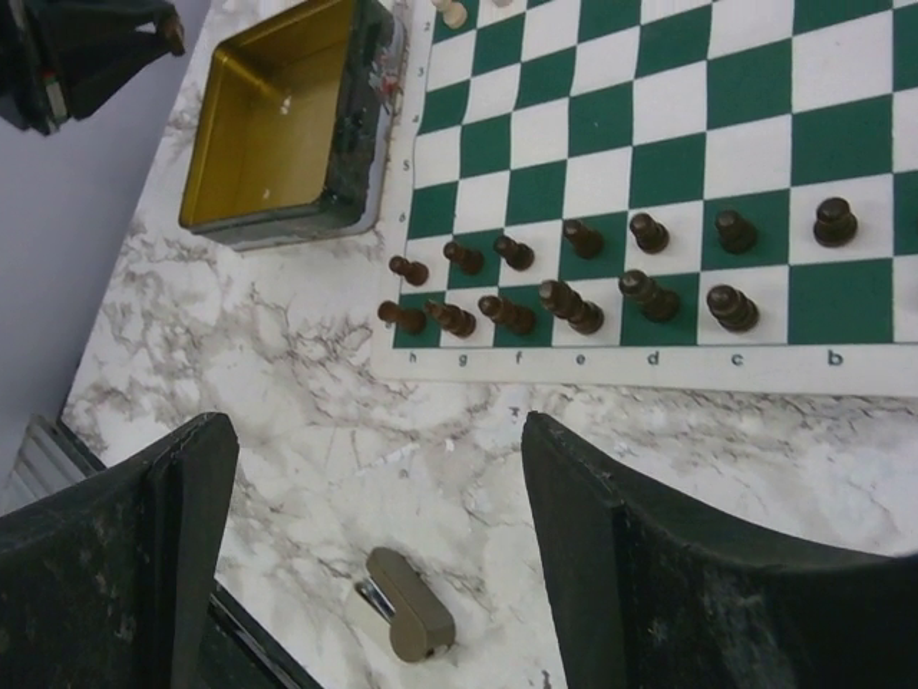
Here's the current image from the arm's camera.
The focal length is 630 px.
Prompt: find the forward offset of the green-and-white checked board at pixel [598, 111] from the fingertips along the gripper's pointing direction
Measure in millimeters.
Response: 245

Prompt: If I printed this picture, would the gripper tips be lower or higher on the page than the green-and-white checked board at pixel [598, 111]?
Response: lower

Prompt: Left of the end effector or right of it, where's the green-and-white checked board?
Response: right

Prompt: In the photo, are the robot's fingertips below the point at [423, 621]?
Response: no

